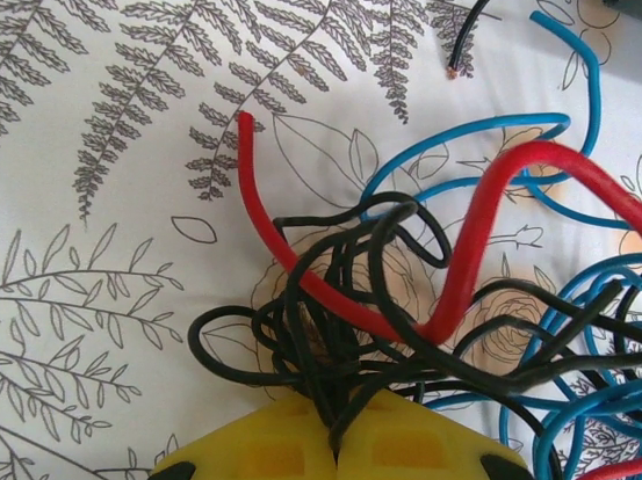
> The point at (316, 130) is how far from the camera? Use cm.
9.5 centimeters
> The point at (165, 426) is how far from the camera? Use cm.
8.9 centimeters
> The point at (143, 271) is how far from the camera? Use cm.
8.7 centimeters
